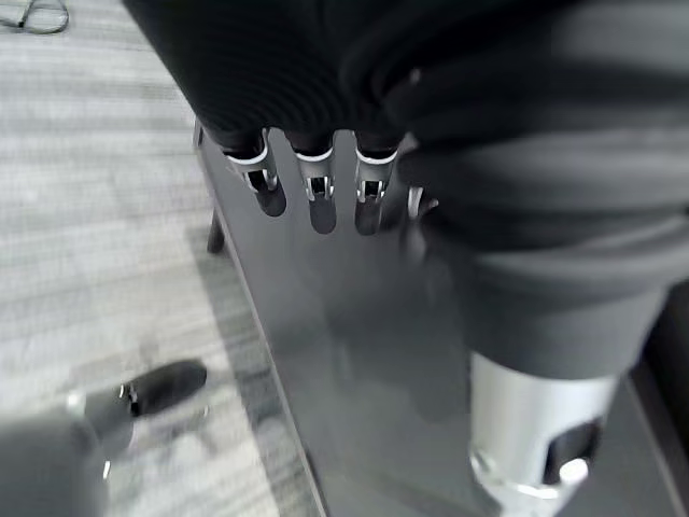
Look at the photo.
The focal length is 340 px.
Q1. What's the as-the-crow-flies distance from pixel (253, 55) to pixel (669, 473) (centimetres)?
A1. 18.0 centimetres.

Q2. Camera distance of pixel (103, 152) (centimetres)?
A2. 61.9 centimetres.

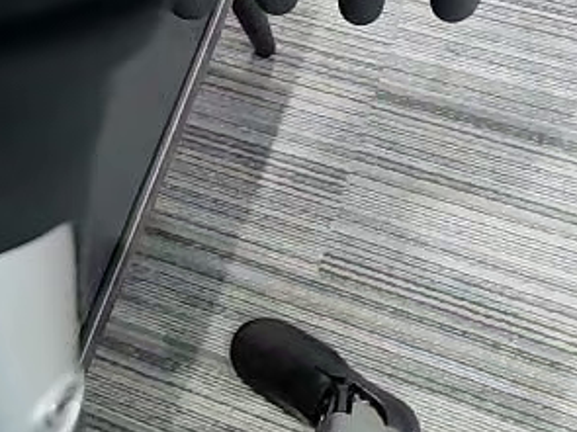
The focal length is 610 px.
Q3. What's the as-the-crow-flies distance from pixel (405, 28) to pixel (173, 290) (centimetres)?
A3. 36.3 centimetres.

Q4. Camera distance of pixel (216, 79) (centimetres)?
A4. 66.1 centimetres.

